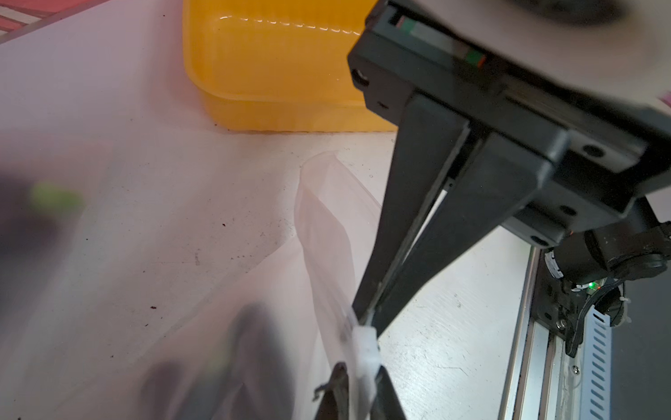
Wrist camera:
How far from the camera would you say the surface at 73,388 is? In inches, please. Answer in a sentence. The surface at 73,388 appears at a camera distance of 10.0 inches.
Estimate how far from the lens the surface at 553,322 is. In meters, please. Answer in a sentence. From the lens, the surface at 553,322 is about 0.359 meters away.
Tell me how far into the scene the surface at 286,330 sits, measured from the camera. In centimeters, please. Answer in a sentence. Looking through the camera, the surface at 286,330 is about 30.4 centimeters away.
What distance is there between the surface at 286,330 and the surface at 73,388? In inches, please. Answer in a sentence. The actual distance between the surface at 286,330 and the surface at 73,388 is close to 6.6 inches.
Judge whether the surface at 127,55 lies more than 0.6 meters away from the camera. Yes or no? no
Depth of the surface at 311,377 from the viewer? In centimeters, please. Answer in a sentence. In camera coordinates, the surface at 311,377 has a depth of 28.9 centimeters.
